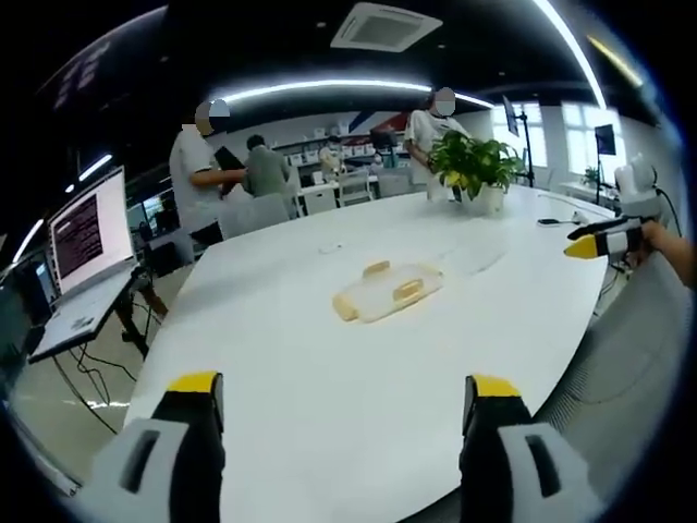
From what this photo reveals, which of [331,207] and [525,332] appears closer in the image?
[525,332]

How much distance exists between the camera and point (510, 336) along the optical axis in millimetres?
239

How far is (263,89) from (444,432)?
15.288ft

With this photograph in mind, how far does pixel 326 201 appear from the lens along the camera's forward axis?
10.059ft

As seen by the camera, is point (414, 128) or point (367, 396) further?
point (414, 128)

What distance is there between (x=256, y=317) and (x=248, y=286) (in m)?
0.156

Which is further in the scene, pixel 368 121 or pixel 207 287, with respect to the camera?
pixel 368 121

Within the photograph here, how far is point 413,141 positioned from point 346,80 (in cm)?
310.9

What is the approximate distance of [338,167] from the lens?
4299 millimetres

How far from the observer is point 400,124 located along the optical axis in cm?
545.2

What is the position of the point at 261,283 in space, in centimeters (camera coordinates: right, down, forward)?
(-19.3, 3.1, 51.6)

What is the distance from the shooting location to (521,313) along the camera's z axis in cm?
26.9

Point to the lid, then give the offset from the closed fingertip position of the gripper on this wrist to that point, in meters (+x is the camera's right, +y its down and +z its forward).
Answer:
[389, 294], offset (0.078, -0.011, 0.250)

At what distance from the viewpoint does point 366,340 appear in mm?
300

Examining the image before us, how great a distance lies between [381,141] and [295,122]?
7.962 feet

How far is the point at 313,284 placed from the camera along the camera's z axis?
47.1 centimetres

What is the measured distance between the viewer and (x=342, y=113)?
16.681 feet

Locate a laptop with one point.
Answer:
[87, 234]

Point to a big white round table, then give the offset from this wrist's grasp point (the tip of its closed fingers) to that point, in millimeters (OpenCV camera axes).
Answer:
(327,360), offset (-19, 64, 154)

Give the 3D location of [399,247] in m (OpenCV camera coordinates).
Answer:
(0.140, -0.058, 0.571)

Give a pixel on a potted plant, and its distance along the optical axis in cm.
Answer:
(474,175), 66.3 cm
